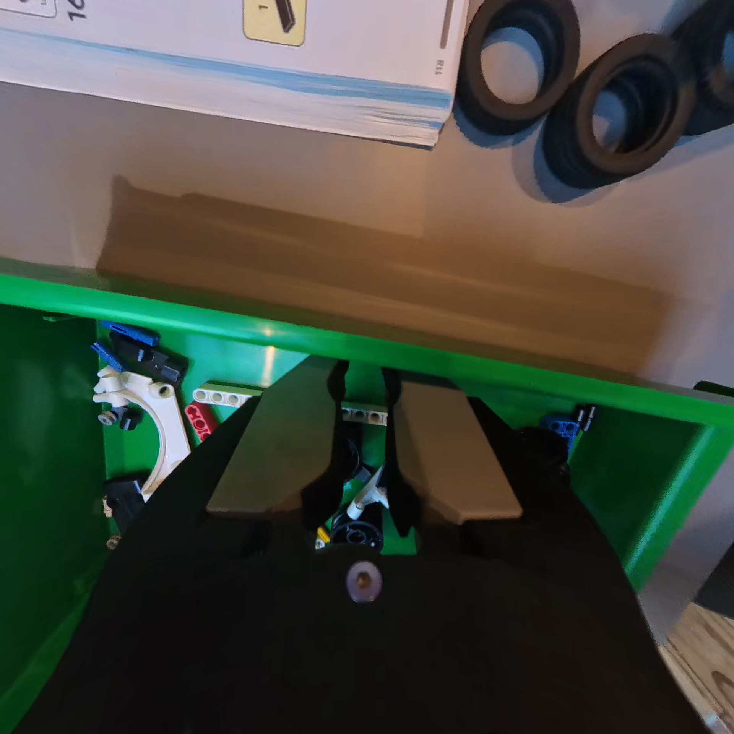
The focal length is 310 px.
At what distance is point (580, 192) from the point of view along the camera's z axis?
0.456 ft

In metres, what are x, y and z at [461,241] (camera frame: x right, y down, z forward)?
(0.045, -0.059, 0.145)

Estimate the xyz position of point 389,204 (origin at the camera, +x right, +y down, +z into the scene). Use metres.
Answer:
(0.010, -0.073, 0.139)

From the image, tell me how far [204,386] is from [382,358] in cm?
12.6

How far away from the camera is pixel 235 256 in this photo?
14.4cm

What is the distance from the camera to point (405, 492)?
0.231ft

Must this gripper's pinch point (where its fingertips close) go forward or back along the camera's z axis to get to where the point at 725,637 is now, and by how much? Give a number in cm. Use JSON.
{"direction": "forward", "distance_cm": 30.7}

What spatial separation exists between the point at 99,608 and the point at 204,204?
14.5 cm

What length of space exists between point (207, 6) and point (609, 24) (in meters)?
0.153

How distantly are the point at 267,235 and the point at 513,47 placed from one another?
0.124 m

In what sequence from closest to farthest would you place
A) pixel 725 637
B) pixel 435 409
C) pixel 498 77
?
pixel 435 409 < pixel 498 77 < pixel 725 637

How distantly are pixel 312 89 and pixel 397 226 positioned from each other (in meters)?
0.061

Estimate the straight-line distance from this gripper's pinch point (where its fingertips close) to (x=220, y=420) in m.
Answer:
0.092

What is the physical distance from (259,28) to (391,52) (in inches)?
1.94

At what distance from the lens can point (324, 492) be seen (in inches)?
2.80

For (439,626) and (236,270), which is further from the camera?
(236,270)

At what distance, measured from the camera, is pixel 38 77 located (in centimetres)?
12.0

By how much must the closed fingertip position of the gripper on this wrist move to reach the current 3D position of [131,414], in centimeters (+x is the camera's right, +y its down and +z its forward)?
(-12.2, 4.0, 0.8)

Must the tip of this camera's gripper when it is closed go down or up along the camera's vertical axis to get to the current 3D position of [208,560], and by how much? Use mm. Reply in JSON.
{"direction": "down", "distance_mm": 50}

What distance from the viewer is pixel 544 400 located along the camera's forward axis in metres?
0.167

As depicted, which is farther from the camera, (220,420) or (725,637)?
(725,637)

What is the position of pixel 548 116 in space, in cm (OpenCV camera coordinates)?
(7.5, -10.4, 12.7)

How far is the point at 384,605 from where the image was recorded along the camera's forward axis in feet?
0.155

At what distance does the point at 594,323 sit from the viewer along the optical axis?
0.518 ft

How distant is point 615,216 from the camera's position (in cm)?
14.2

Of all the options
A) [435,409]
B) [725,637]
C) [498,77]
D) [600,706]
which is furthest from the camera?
[725,637]
